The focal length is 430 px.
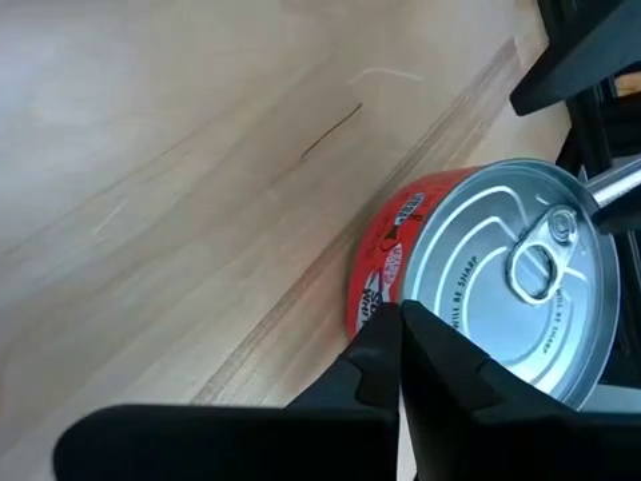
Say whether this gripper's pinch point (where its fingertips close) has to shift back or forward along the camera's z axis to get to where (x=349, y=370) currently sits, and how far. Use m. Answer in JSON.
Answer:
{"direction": "back", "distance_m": 0.042}

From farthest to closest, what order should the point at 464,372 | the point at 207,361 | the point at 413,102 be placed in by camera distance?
the point at 413,102 > the point at 207,361 > the point at 464,372

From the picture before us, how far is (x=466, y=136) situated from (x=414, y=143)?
3.8 centimetres

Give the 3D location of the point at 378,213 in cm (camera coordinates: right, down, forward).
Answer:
(1.7, -0.8, 12.7)

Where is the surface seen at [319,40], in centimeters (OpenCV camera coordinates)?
(0.0, -5.3, 11.4)

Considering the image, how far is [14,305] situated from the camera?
6.8 centimetres

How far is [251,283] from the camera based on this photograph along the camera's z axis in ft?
0.317

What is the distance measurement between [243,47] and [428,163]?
7.5 centimetres

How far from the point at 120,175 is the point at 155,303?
2.4 centimetres

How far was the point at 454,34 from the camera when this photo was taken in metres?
0.164

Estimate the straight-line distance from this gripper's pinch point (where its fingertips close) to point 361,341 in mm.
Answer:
32

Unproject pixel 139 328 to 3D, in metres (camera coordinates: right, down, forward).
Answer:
(-0.033, 0.016, 0.080)

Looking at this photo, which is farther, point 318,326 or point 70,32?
point 318,326

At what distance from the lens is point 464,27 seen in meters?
0.170

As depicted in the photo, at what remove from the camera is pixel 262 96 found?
0.101m

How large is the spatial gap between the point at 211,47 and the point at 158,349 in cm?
6.3

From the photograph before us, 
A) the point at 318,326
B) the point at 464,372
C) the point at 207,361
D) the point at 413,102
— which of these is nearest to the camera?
the point at 464,372

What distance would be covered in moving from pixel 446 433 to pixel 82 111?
0.258ft

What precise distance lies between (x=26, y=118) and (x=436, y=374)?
76 millimetres

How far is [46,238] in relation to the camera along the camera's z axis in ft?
0.235

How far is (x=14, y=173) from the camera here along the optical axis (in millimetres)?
69

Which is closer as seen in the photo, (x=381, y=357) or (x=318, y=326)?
(x=381, y=357)

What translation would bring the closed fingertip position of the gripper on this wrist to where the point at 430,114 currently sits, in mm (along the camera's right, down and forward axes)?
(22, -64, 41)

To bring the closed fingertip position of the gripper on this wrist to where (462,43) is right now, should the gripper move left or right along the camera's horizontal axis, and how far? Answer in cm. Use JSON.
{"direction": "right", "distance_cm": 4.0}

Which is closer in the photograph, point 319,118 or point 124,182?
point 124,182

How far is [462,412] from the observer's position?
0.180 feet

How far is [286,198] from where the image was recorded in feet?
0.343
